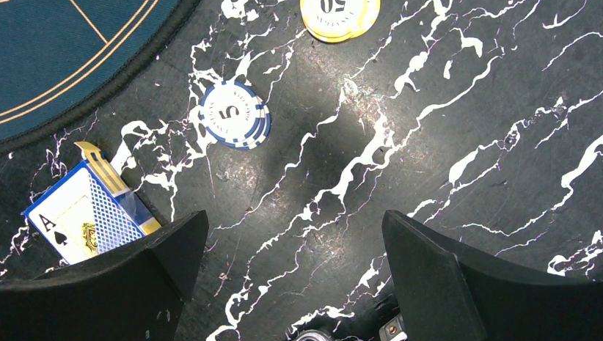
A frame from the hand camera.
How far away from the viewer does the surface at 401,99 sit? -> 20.9 centimeters
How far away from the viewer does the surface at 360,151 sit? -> 21.7 centimeters
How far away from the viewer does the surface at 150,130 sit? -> 22.4 centimeters
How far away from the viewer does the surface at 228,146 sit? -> 21.6 centimeters
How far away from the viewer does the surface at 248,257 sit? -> 23.7 centimeters
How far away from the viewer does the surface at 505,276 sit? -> 6.9 centimeters
